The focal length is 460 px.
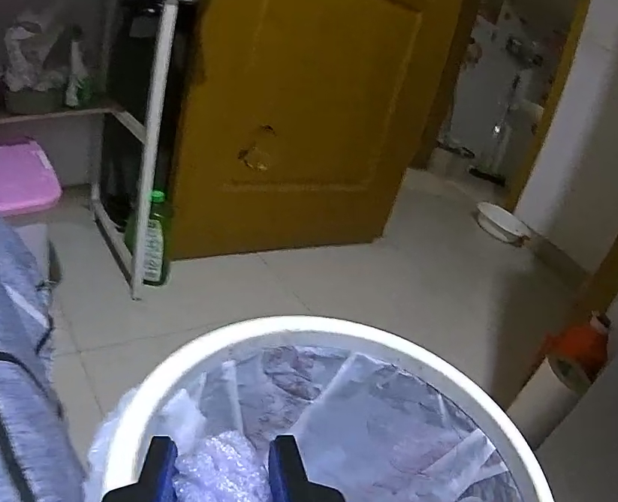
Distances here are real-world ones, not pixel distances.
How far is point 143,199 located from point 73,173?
49.5 cm

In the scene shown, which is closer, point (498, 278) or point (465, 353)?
point (465, 353)

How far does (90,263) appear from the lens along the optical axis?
110.8cm

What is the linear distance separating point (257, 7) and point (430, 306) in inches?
39.49

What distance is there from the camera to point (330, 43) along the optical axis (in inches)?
44.46

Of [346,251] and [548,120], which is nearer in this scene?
[346,251]

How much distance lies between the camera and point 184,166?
3.527 feet

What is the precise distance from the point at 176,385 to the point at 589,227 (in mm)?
2438

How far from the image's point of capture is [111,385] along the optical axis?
80.7cm

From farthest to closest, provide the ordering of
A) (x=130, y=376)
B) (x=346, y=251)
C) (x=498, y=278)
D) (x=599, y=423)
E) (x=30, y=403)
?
(x=498, y=278), (x=346, y=251), (x=130, y=376), (x=599, y=423), (x=30, y=403)

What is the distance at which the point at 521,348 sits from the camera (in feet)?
4.631

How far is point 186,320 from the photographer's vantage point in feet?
3.401

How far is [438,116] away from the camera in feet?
9.103

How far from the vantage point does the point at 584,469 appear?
57.3cm

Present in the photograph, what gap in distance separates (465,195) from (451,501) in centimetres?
266.1

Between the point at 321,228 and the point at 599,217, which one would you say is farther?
the point at 599,217

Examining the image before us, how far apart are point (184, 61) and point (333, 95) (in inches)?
16.15

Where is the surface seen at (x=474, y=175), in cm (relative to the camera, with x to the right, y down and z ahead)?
(124.1, -59.2, 328.3)

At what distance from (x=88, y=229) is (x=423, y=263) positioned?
1168mm

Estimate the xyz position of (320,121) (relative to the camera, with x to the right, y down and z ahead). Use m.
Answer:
(0.040, -0.359, 1.254)

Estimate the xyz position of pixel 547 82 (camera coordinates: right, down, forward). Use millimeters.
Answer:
(1995, -1441, 3286)

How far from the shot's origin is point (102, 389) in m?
0.792

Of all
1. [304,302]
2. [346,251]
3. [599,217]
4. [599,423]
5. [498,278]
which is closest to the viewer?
[599,423]
